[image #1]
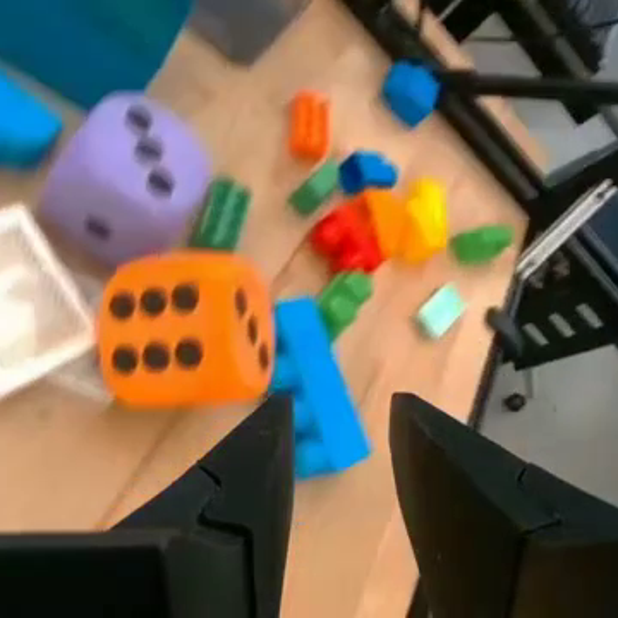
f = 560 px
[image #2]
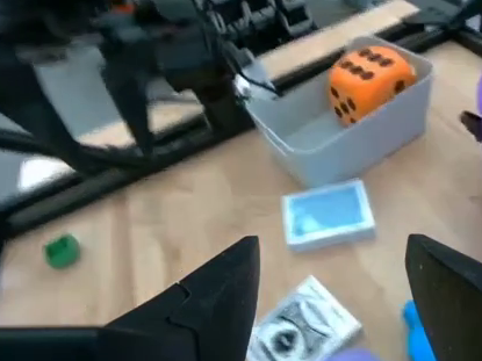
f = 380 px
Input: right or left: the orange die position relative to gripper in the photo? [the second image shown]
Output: right
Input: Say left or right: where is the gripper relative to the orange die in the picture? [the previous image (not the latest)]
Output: right
